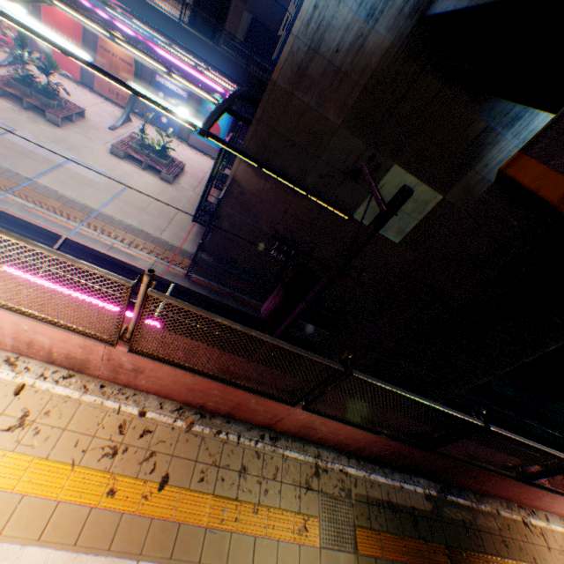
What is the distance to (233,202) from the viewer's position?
1416 cm

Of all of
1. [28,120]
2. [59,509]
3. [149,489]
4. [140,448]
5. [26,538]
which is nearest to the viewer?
[26,538]

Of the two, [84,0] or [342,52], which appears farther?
[84,0]

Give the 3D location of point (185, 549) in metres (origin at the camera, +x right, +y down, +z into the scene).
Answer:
(-1.15, 3.20, 3.37)

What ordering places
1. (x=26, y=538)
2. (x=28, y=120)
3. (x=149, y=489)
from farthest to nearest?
(x=28, y=120) > (x=149, y=489) > (x=26, y=538)

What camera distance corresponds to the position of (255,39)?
40.8 m

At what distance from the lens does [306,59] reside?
407 inches

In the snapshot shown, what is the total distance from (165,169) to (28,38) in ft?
42.4

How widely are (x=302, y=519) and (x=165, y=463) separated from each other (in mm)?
2204

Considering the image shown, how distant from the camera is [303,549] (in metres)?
3.96

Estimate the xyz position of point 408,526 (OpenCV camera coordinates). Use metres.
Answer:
(2.22, 4.29, 4.94)

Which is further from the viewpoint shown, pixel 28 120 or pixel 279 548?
pixel 28 120

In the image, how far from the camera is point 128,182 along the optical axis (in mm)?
16844

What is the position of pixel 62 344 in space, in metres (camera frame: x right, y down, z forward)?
(-2.77, 0.78, 3.55)

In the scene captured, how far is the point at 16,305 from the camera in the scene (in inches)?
121

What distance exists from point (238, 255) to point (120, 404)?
12.7 metres

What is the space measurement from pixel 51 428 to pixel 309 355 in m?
3.32

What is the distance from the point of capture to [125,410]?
3.99m

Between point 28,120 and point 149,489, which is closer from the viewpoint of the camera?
point 149,489

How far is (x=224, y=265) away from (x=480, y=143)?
13.3 metres

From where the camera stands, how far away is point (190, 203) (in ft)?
61.2

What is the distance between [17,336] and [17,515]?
1921mm

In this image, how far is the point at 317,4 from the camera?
370 inches
